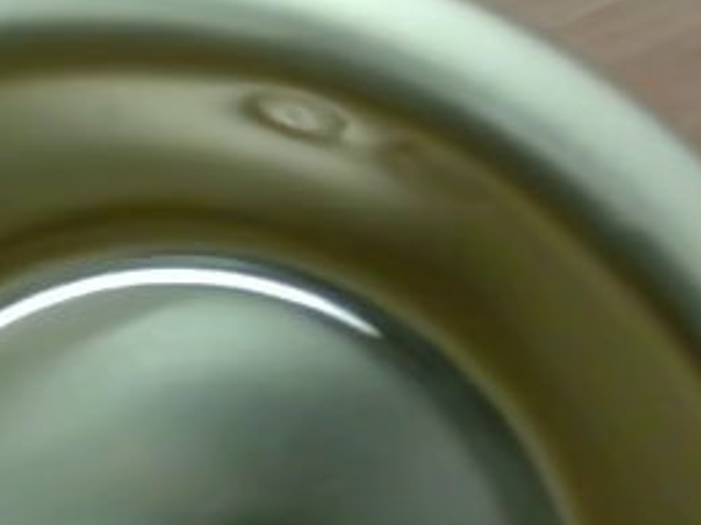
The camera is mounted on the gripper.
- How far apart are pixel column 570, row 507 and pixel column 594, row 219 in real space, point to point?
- 6.6 cm.
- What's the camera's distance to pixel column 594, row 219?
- 9.6 cm.
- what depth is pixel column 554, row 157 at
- 9.5 cm.
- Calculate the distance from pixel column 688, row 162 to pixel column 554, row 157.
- 1.2 cm.
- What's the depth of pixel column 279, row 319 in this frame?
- 15.6 cm.
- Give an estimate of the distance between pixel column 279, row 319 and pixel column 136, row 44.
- 6.5 cm.
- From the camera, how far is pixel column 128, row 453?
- 15.4 cm.
